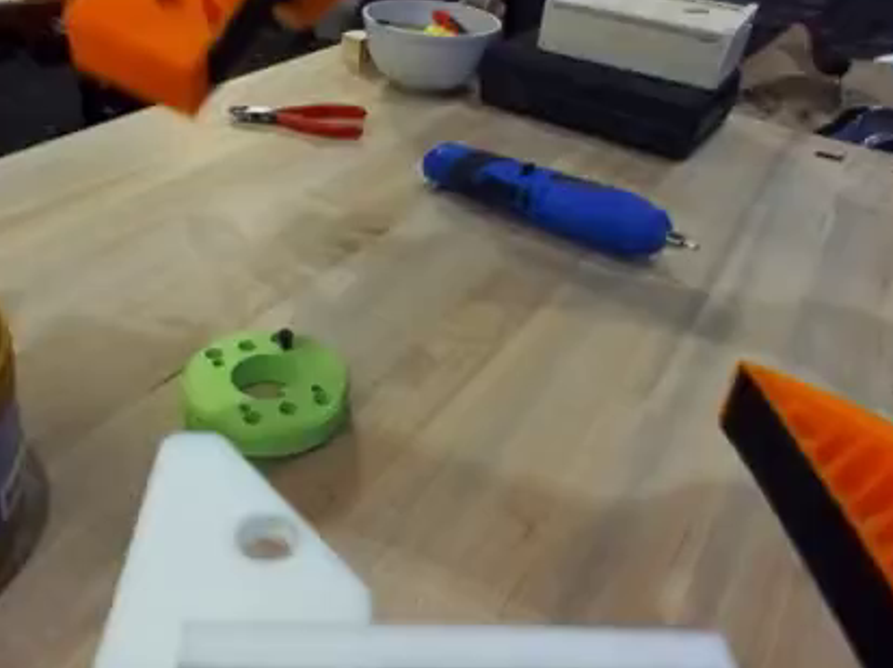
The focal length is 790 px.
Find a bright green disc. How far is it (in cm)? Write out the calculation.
Position in the image: (282, 368)
Opposite edges: (185, 398), (347, 389)
Apparent size = sqrt((347 - 185)^2 + (398 - 389)^2) = 162 px
Real size: about 8.3 cm
Depth = focal length * real size / apparent size = 790 * 8.3 / 162 = 40.5 cm
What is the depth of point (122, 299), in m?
0.501
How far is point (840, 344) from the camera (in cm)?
51.9
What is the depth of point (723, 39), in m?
0.737
